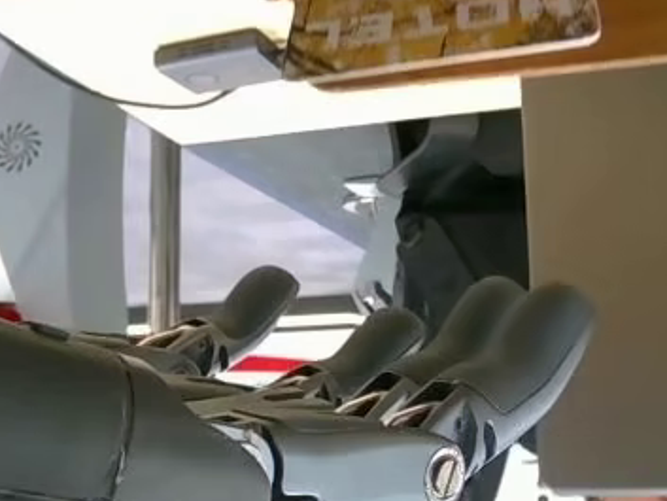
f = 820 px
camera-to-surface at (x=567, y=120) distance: 0.335 metres
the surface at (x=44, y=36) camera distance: 0.485 metres
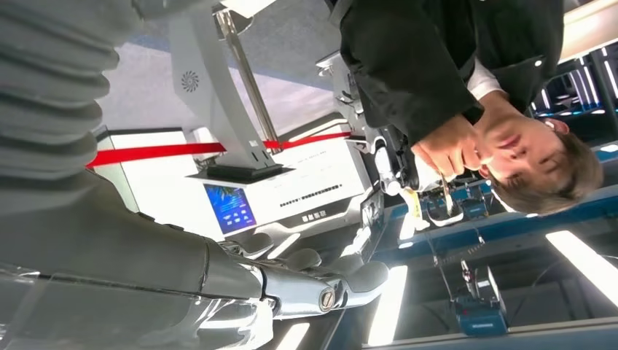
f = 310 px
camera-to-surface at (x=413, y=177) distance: 1.940 metres
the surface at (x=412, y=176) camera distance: 1.943 metres
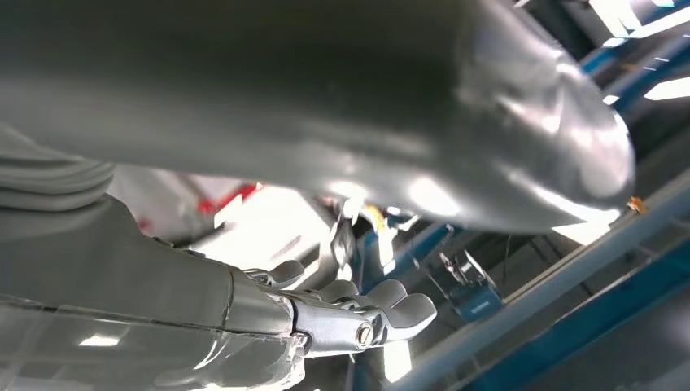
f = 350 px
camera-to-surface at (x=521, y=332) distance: 2.262 metres
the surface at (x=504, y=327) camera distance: 2.268 metres
